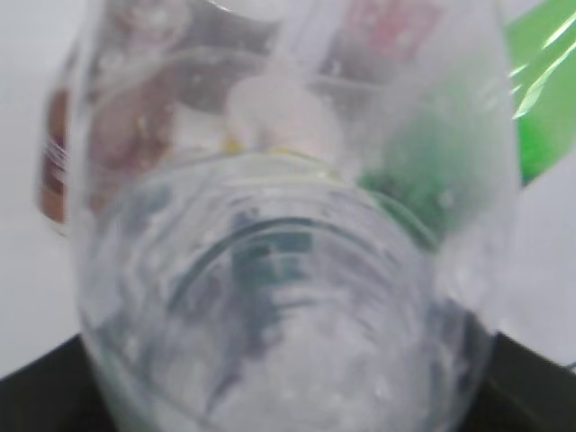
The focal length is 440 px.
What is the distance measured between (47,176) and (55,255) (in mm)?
43

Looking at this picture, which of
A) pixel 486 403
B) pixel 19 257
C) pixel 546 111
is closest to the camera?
pixel 486 403

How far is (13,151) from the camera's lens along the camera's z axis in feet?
0.819

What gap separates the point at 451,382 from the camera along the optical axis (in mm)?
70

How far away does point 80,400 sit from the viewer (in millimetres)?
62

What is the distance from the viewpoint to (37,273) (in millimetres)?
213

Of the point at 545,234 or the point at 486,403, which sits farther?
the point at 545,234

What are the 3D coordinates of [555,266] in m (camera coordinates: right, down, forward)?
(0.199, 0.050, 0.333)

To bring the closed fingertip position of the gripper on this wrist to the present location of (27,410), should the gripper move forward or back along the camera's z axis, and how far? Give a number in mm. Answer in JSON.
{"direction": "back", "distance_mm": 62}

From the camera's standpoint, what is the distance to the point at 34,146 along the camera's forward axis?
0.844 ft

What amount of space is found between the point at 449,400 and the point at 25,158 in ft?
0.839

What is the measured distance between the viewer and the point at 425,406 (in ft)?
0.270

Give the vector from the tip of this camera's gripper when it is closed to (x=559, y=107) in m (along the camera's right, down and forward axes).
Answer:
(0.100, -0.059, 0.042)

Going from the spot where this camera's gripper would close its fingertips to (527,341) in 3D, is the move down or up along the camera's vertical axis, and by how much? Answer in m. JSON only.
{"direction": "down", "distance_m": 0.081}

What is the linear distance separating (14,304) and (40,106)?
0.132 m

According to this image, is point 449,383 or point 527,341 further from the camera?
point 527,341

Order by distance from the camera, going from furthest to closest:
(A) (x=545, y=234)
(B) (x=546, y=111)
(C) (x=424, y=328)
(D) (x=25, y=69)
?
(A) (x=545, y=234) > (D) (x=25, y=69) > (B) (x=546, y=111) > (C) (x=424, y=328)

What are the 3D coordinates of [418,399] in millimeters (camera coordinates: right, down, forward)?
(25, 38, 86)

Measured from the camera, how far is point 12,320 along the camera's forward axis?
7.72 inches

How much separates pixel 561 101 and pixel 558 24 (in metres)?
0.027

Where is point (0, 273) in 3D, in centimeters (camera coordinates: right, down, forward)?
(-13.4, 3.4, 20.7)

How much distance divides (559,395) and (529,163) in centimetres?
13.0

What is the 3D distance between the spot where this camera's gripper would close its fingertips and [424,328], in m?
0.044

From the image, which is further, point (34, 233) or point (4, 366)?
point (34, 233)

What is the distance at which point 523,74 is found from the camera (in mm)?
162

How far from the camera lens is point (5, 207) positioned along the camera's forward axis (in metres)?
0.228

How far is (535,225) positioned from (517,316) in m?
0.073
